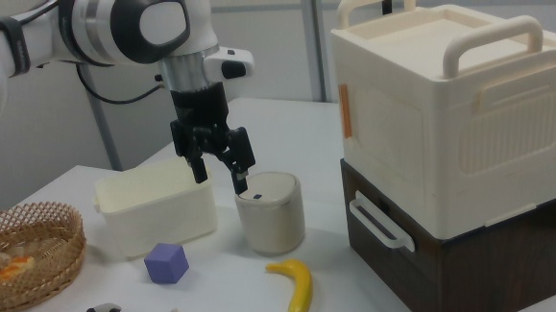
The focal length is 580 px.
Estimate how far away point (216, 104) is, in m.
0.825
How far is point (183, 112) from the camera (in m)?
0.825
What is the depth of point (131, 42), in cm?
68.4
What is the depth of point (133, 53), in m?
0.694
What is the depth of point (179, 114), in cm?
83.5
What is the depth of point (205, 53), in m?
0.783
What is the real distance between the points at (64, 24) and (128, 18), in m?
0.101
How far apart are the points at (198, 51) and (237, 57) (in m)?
0.054
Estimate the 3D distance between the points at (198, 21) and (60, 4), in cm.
16.7
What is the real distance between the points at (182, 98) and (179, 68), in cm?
4.5
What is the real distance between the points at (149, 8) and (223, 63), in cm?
13.6
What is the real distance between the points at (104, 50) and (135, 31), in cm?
5.2
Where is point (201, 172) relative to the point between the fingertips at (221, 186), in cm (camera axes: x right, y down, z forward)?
-3.5, -2.4, 1.8
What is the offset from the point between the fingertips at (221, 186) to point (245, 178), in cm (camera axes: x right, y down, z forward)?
4.2, -1.0, -4.4
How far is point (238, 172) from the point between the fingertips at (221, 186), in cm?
6.9
